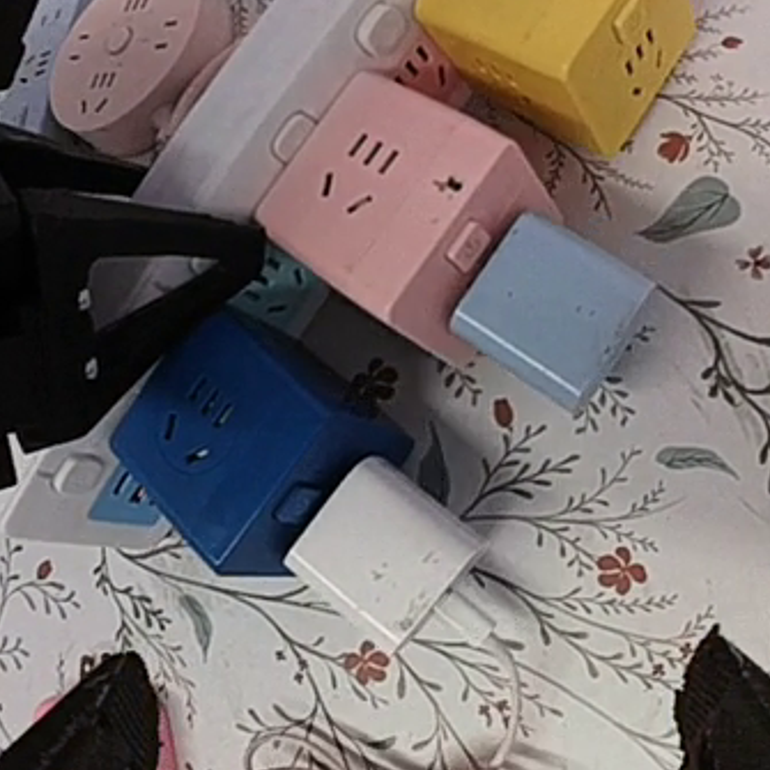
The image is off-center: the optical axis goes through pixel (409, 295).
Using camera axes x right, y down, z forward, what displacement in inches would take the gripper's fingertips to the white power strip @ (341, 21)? (-0.8, -5.2, 4.9)
